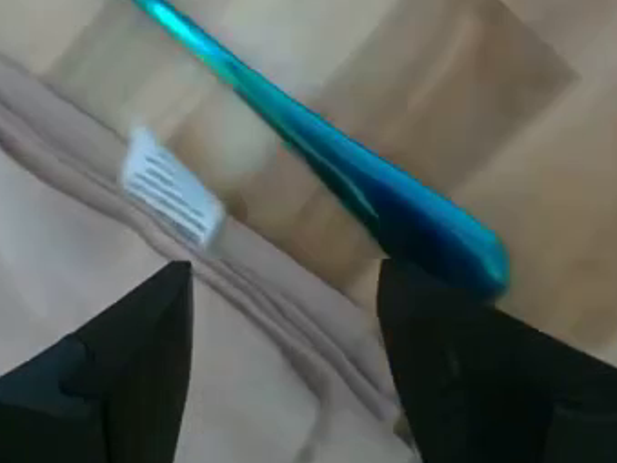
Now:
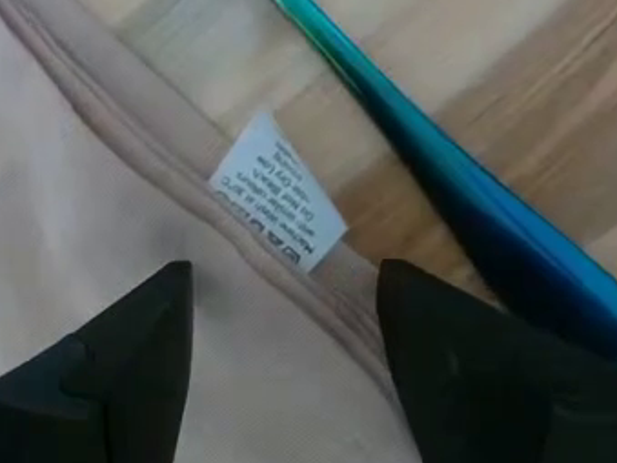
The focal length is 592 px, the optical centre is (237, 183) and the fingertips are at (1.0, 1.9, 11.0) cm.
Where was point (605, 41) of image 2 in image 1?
[439, 22]
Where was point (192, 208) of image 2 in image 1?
[103, 209]
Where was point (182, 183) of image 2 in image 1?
[97, 191]
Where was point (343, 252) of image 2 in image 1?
[233, 228]
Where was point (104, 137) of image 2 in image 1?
[26, 164]
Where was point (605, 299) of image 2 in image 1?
[474, 239]
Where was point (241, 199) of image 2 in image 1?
[141, 194]
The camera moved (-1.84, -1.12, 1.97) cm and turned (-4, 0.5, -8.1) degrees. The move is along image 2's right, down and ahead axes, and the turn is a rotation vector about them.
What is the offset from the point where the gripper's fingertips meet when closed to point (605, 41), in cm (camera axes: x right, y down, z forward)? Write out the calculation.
Same point in image 1: (439, 22)
Lens distortion: small
Without the rotation = (439, 22) rotated by (4, -0.5, 8.1) degrees = (461, 8)
Parallax in x = 461 - 605 = -144 px
Pixels from centre = 461 - 237 = 224 px
Depth = (focal length * move right - pixels from centre * move ahead) / parallax = (592 * (-1.84) - 224 * 1.97) / (-144) = (-1089.28 - 441.28) / (-144) = -1530.56 / (-144) = 10.6 cm
Right of the camera = (x - centre x) * depth / focal length = (605 - 237) * 10.6 / 592 = 6.6 cm
Down from the camera = (y - centre y) * depth / focal length = (41 - 183) * 10.6 / 592 = -2.5 cm
Offset = (right, down, depth) - fingertips = (6.6, -2.5, 10.6) - (1.0, 1.9, 11.0) = (5.6, -4.4, -0.4) cm
Is that point where the fingertips would close? no
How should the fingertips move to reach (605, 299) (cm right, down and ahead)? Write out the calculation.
Same point in image 1: (474, 239)
Lens distortion: small
Without the rotation = (474, 239) rotated by (4, -0.5, 8.1) degrees = (459, 230)
Parallax in x = 459 - 605 = -146 px
Pixels from centre = 459 - 237 = 222 px
Depth = (focal length * move right - pixels from centre * move ahead) / parallax = (592 * (-1.84) - 222 * 1.97) / (-146) = (-1089.28 - 437.34) / (-146) = -1526.62 / (-146) = 10.5 cm
Right of the camera = (x - centre x) * depth / focal length = (605 - 237) * 10.5 / 592 = 6.5 cm
Down from the camera = (y - centre y) * depth / focal length = (299 - 183) * 10.5 / 592 = 2.1 cm
Offset = (right, down, depth) - fingertips = (6.5, 2.1, 10.5) - (1.0, 1.9, 11.0) = (5.5, 0.2, -0.5) cm
Is that point where the fingertips would close? no
